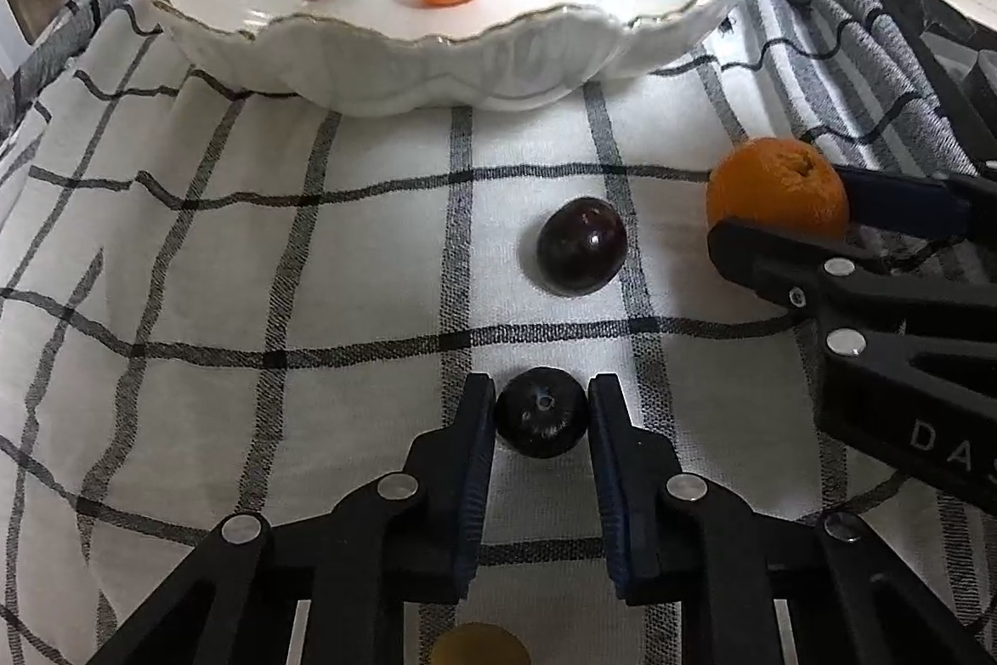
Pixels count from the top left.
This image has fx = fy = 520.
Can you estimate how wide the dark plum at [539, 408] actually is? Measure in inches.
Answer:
It's about 0.9 in across.
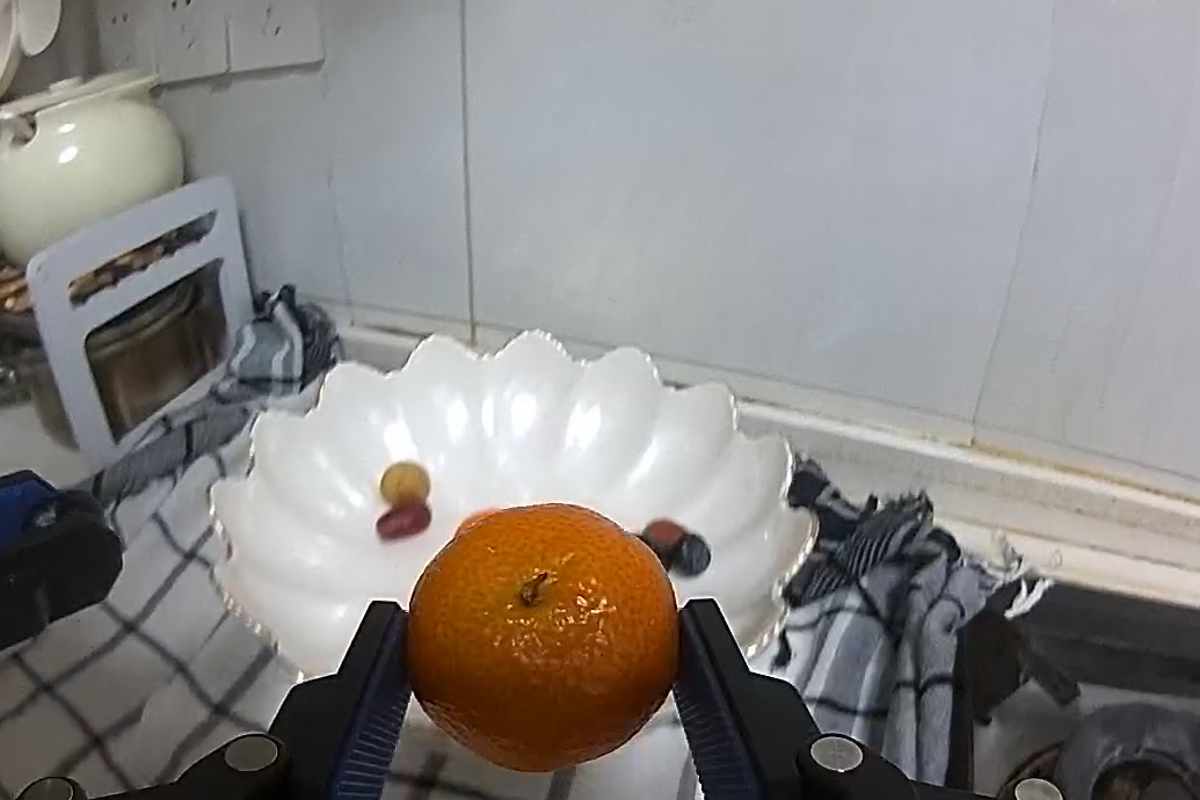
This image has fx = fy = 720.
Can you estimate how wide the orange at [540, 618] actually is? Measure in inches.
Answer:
It's about 1.7 in across.
